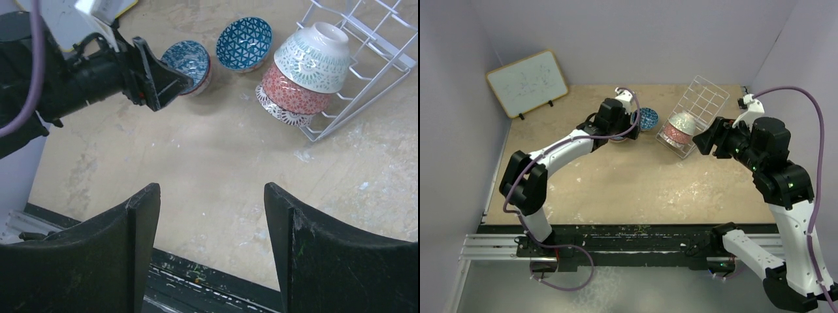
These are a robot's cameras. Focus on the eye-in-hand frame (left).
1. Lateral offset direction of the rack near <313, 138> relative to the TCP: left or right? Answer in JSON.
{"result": "right"}
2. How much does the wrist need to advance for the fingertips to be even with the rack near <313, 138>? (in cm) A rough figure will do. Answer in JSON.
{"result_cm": 24}
